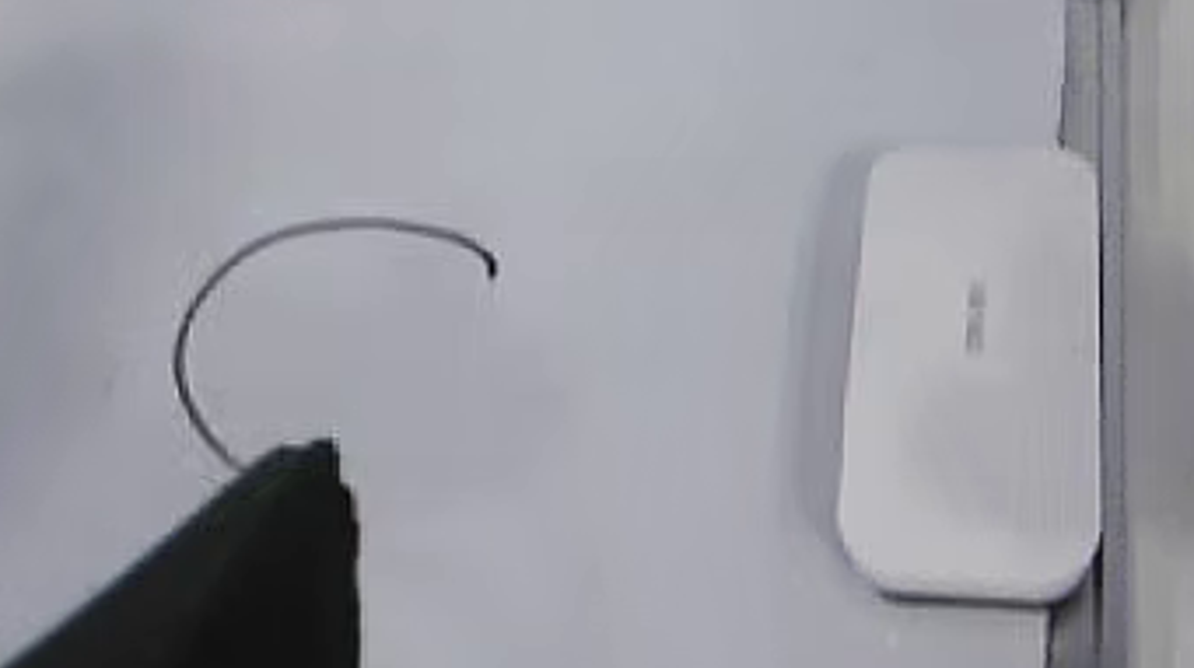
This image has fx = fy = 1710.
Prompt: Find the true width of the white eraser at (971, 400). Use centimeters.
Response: It measures about 6.3 cm.

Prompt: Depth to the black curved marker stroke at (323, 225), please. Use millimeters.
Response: 503 mm from the camera.

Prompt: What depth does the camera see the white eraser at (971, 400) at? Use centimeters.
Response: Depth: 43.3 cm.

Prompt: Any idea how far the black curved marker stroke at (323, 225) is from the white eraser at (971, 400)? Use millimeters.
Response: approx 200 mm

